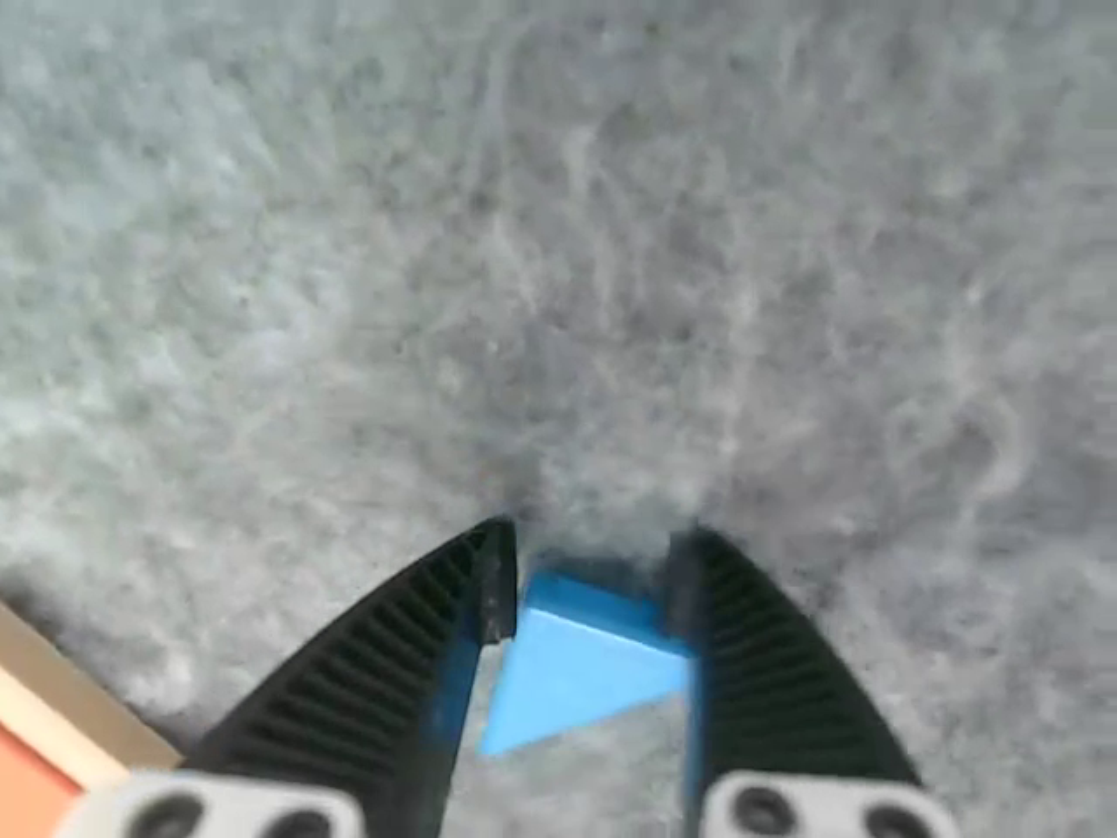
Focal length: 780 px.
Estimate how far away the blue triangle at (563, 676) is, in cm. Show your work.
Real size ~ 2.3 cm
Opposite edges: (505, 659), (648, 703)
Size in the image = sqrt((648 - 505)**2 + (703 - 659)**2) = 150 px
Depth = focal length * real size / size in the image = 780 * 2.3 / 150 = 12.0 cm
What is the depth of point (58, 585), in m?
0.12
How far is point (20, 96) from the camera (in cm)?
9.6
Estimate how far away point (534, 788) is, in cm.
14.0
